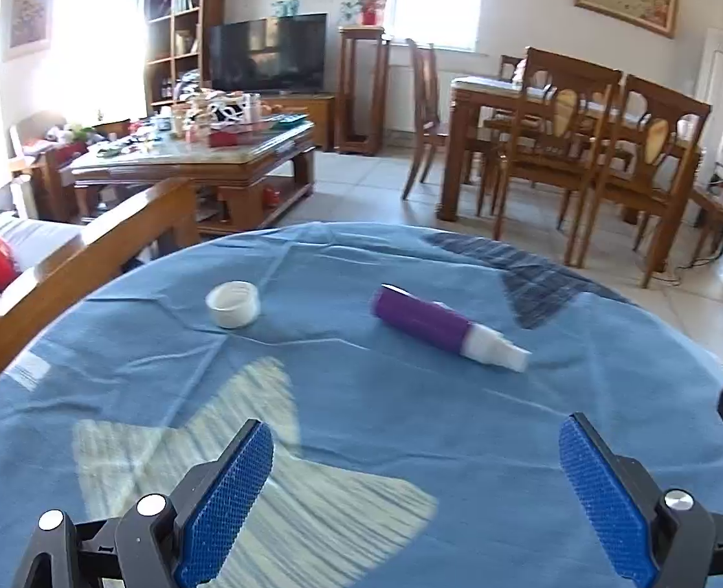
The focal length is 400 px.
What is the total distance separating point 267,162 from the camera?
181.1 cm

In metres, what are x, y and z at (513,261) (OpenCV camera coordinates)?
(0.133, -0.030, 0.335)

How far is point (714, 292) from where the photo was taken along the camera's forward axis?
66.47 inches

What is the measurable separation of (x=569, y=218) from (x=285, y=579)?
8.361 ft

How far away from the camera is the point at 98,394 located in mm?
212

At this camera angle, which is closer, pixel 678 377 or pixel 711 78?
pixel 678 377

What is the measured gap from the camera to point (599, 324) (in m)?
0.27

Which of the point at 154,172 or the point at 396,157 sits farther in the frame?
the point at 396,157

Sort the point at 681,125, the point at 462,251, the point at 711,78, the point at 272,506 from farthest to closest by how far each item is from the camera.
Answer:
1. the point at 711,78
2. the point at 681,125
3. the point at 462,251
4. the point at 272,506

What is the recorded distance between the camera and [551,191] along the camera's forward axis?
2.64 m

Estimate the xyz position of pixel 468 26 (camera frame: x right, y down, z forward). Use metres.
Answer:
(0.836, -2.352, 2.827)

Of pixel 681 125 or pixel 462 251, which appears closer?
pixel 462 251

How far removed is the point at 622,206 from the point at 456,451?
3122 mm

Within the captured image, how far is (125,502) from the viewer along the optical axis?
15.7 cm

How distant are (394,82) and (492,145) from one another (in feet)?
5.35

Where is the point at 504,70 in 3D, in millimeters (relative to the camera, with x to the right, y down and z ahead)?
(1116, -1883, 2794)

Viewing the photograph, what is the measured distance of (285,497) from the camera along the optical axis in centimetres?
17.0

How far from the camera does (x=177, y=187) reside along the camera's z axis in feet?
3.29

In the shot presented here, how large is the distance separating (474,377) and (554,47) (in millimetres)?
3593

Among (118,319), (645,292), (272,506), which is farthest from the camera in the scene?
(645,292)

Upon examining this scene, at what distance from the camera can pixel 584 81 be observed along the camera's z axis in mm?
1316

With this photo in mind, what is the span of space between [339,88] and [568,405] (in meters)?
3.34

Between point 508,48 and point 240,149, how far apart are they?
253.1 cm
